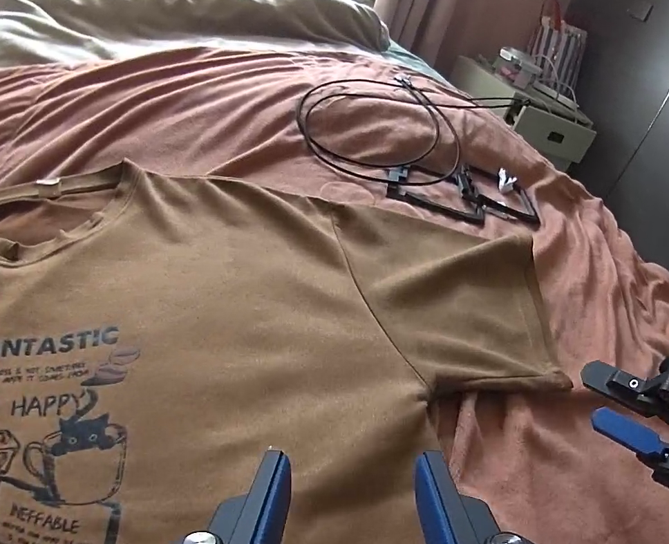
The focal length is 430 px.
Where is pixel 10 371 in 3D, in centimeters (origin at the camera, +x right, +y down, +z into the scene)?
(-20.5, 5.1, 20.6)

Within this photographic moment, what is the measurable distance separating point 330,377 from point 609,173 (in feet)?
4.973

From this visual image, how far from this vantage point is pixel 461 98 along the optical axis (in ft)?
2.224

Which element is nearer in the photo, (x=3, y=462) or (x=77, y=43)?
(x=3, y=462)

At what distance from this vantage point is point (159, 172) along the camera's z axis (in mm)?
388

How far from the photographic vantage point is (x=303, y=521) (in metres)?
0.179

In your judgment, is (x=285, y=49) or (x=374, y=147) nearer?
(x=374, y=147)

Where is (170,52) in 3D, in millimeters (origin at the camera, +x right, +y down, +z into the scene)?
(-247, -347, 561)

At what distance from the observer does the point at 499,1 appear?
1.244 m

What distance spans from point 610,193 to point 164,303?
1.548 meters

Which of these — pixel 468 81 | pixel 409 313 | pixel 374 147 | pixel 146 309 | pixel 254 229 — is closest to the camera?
pixel 146 309

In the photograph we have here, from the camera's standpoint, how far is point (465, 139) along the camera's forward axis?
1.777ft

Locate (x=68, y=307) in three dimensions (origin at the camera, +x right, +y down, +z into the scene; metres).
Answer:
(-0.183, 0.016, 0.253)

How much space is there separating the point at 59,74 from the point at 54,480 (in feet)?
1.974

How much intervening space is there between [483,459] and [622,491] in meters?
0.126

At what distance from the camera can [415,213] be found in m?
0.426

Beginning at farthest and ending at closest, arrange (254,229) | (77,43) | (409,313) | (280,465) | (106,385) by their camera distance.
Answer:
(77,43), (254,229), (409,313), (106,385), (280,465)

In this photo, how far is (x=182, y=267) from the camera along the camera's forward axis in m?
0.302

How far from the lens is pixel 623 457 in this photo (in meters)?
0.250

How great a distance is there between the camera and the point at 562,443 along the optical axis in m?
0.250

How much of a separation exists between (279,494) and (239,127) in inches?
17.11

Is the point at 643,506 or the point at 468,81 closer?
the point at 643,506

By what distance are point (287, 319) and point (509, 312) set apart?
18.5cm
